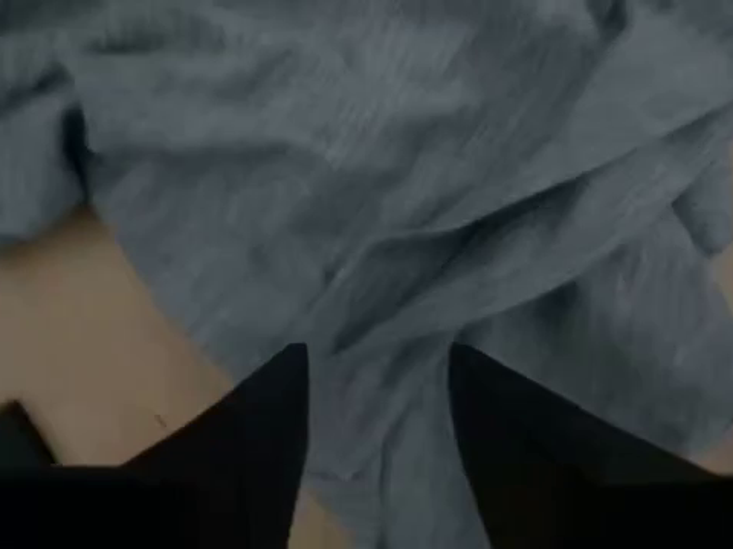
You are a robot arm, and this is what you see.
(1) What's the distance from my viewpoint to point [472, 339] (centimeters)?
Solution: 13.4 cm
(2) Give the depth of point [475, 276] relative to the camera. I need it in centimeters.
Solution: 12.6 cm
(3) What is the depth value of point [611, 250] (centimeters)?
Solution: 12.4 cm
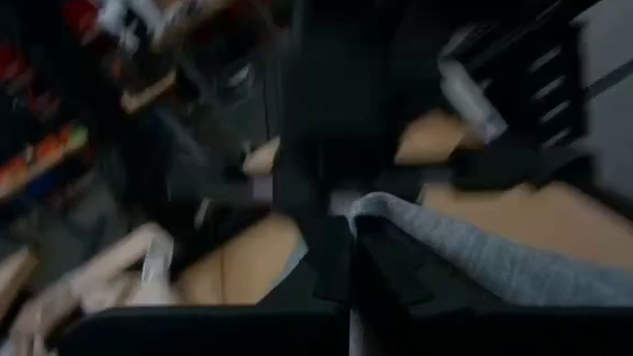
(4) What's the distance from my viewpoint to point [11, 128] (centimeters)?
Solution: 313.3 cm
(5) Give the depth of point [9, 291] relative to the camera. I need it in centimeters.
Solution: 68.3 cm
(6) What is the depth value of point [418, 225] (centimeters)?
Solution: 9.9 cm
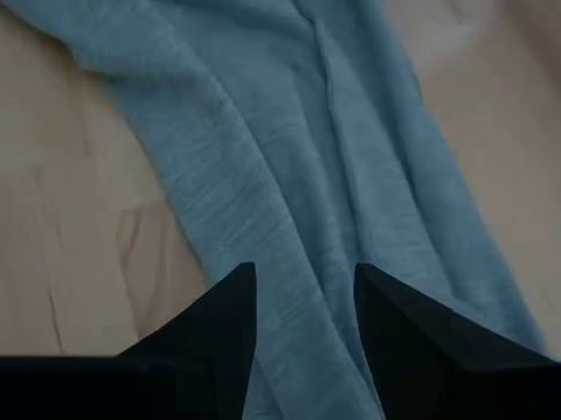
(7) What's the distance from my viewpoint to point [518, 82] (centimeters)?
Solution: 25.6 cm
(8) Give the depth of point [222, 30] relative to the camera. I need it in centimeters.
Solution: 21.9 cm
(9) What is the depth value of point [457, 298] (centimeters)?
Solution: 18.7 cm
